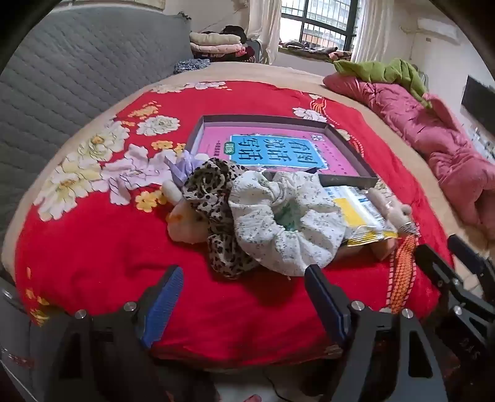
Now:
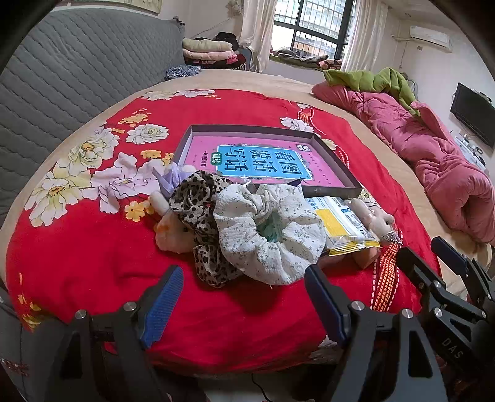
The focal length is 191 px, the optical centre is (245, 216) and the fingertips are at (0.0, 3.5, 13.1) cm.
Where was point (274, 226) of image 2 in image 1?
[291, 215]
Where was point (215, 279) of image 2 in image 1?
[230, 270]
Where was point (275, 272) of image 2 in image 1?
[293, 263]
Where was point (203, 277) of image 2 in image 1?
[217, 268]
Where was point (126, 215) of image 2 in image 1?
[137, 206]
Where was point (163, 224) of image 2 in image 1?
[175, 214]
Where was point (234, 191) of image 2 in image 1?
[250, 177]
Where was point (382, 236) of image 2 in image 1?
[400, 227]
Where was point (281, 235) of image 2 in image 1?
[300, 224]
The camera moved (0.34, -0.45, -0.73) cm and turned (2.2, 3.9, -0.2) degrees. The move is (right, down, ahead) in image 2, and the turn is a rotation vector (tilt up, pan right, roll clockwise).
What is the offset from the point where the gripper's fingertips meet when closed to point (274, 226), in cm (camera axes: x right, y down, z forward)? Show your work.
Match in image 1: (291, 215)
Lens distortion: small
With the camera's turn undone = (291, 215) rotated by (-2.2, -3.9, 0.2) degrees = (277, 222)
Parallax in y = 222 - 226 = -4 px, too small to triangulate
Depth: about 18.1 cm
Right of the camera = (x - centre x) * depth / focal length = (274 - 245) * 18.1 / 191 = 2.7 cm
Down from the camera = (y - centre y) * depth / focal length = (226 - 216) * 18.1 / 191 = 0.9 cm
From the fingertips = (right, down, depth) - fingertips = (2.7, 0.9, 18.1) - (0.0, 3.5, 13.1) = (2.7, -2.6, 5.0) cm
Is that point where the fingertips would close? no
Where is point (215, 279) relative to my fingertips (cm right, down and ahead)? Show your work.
Match in image 1: (230, 270)
Lens distortion: small
With the camera's turn undone = (230, 270) rotated by (-2.2, -3.9, 0.2) degrees = (216, 278)
Parallax in x = 216 - 215 = 1 px, too small to triangulate
Depth: about 17.0 cm
Right of the camera: about -2.8 cm
Down from the camera: about 5.9 cm
From the fingertips = (right, down, depth) - fingertips = (-2.8, 5.9, 17.0) - (0.0, 3.5, 13.1) = (-2.8, 2.4, 3.9) cm
Is that point where the fingertips would close? no
